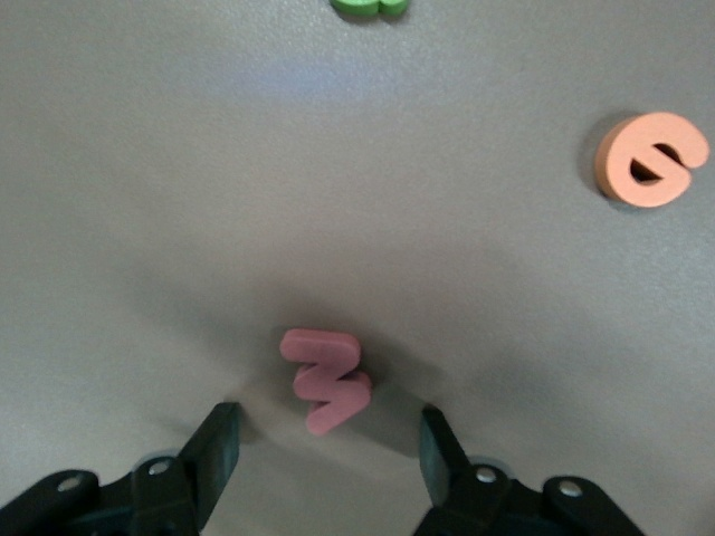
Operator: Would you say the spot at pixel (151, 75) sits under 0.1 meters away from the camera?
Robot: No.
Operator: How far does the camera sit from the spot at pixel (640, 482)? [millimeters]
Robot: About 151 millimeters.
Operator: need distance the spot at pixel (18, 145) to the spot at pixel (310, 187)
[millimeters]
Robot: About 92 millimeters.
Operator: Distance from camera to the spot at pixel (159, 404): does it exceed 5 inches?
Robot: Yes.
